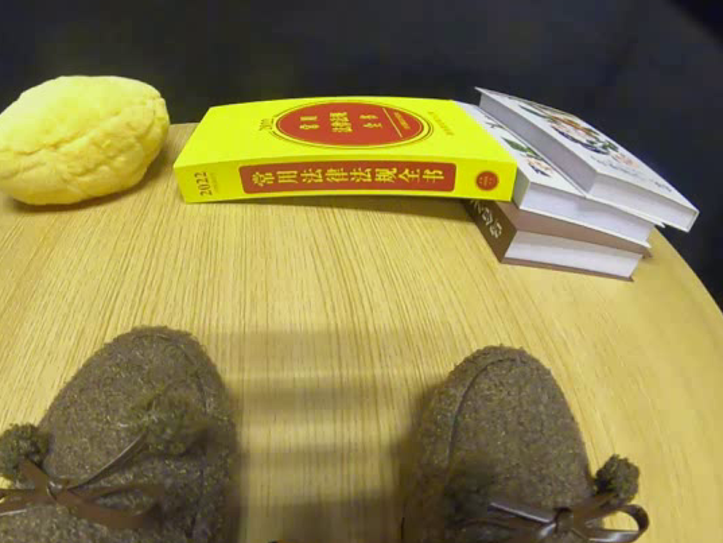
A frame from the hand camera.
The photo places the spot at pixel (105, 334) at a depth of 22.4 centimetres.
The distance from the camera to the spot at pixel (523, 493) is 11.9 centimetres.
The photo places the spot at pixel (407, 435) at a depth of 20.4 centimetres.
The estimated depth of the spot at pixel (81, 51) from the camera is 45.5 centimetres.
The distance between the lens and the spot at pixel (129, 289) is 25.8 centimetres.
Relative to the camera, the spot at pixel (90, 314) sits at a depth of 23.6 centimetres.
Straight-line distance, the spot at pixel (81, 51) to the spot at pixel (523, 493): 68.6 centimetres.
